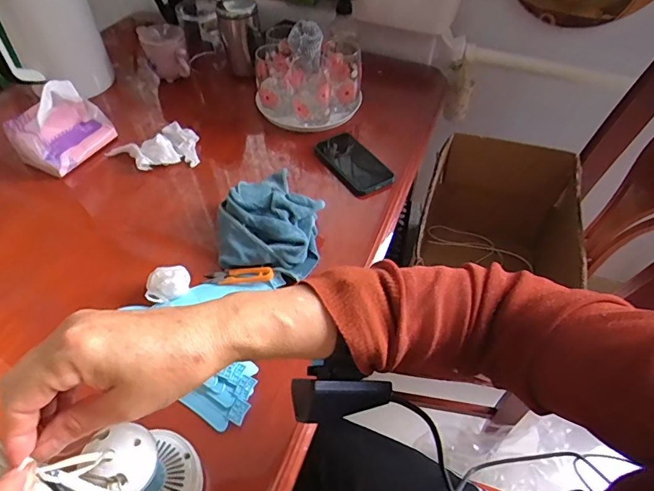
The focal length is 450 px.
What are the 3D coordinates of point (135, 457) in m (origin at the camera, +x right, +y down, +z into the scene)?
(-0.135, 0.149, 0.314)

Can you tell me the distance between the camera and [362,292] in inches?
11.75

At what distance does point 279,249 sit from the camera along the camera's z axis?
0.550m

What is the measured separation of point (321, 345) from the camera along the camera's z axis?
0.293 meters

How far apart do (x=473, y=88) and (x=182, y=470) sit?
38.34 inches

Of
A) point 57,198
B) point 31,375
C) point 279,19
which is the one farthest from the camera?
point 279,19

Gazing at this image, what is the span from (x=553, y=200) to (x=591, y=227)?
0.321 feet

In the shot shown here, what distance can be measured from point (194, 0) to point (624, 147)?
0.869m

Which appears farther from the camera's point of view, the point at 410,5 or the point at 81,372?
the point at 410,5

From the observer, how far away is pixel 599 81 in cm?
90.4

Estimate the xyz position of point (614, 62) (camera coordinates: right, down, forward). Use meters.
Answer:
(0.660, -0.419, 1.025)

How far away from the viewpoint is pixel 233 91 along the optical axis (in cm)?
87.5

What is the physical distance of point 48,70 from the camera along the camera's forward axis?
2.587ft

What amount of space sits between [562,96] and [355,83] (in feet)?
1.651

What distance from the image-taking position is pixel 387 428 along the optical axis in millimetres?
1025

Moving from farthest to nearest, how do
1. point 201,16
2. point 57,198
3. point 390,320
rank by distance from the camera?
point 201,16 > point 57,198 > point 390,320

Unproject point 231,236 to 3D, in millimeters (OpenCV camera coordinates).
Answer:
(-122, -11, 572)

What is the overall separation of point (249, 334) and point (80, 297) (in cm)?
40.8

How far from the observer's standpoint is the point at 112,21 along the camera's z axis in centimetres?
116.3

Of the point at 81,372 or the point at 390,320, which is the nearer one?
the point at 81,372

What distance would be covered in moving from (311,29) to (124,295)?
0.488 meters

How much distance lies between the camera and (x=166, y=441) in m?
0.396

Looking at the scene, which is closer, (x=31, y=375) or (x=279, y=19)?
(x=31, y=375)
